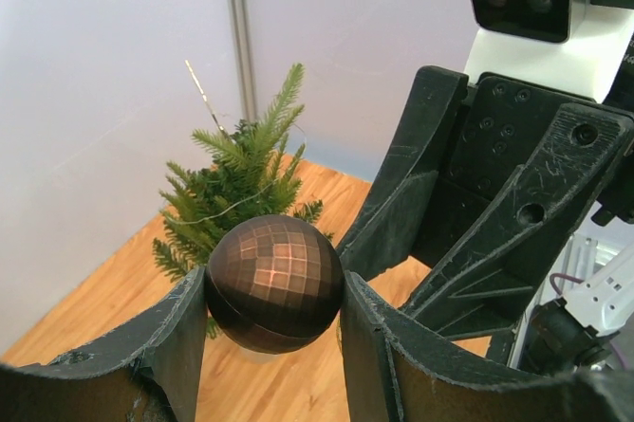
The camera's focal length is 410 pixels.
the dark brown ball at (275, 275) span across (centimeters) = 4.4
